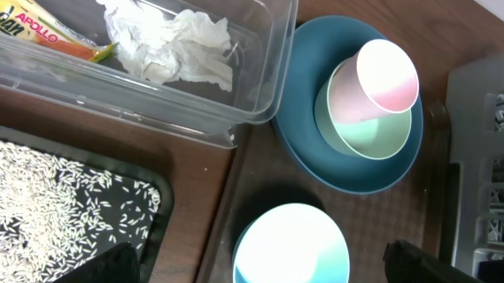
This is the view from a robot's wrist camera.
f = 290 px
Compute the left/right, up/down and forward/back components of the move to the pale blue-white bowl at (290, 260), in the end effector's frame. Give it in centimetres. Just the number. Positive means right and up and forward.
(3, -16, 16)
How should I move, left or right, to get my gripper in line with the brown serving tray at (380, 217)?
right
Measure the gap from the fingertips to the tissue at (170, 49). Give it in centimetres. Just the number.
23
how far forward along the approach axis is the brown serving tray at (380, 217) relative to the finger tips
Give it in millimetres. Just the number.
224
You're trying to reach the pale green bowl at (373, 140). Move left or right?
right
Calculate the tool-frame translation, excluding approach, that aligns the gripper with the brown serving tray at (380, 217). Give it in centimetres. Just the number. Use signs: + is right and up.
(15, -16)
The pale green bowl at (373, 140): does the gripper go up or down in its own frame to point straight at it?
down
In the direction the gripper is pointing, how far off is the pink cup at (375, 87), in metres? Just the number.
0.24
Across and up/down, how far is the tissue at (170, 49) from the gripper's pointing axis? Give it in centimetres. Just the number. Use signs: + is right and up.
(-8, 4)
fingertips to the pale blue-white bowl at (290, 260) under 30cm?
Yes
